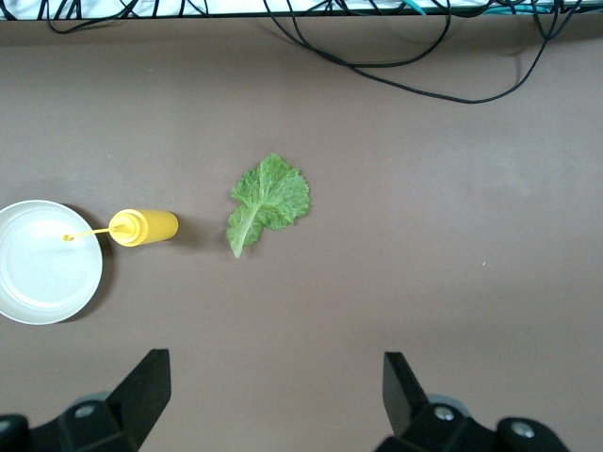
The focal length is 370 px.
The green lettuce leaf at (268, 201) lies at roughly 585 mm from the camera.
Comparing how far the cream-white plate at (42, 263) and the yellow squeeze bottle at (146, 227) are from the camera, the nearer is the yellow squeeze bottle.
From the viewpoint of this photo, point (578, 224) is 622 mm away.
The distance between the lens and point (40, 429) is 106 mm.
